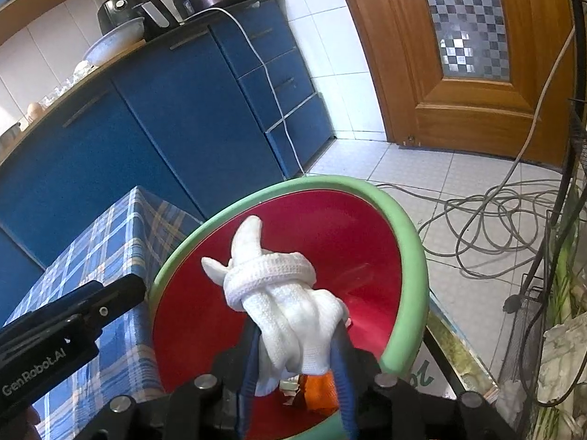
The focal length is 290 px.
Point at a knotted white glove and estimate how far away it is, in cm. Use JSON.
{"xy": [265, 284], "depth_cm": 11.4}
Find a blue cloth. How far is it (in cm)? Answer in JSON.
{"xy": [135, 236], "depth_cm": 29.7}
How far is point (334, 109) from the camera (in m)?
1.22
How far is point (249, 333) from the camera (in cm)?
10.5
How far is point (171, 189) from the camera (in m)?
0.80
